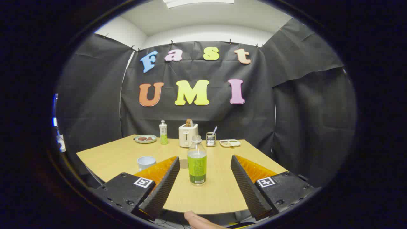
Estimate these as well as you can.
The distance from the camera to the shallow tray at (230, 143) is 74.8 cm.
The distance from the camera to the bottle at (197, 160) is 26.5 cm.
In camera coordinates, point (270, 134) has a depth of 92.6 cm.
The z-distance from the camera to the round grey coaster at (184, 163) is 44.5 cm.
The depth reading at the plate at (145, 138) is 75.1 cm.
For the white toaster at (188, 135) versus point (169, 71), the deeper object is point (169, 71).
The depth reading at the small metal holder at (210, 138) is 73.0 cm.
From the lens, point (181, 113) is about 97.6 cm away.
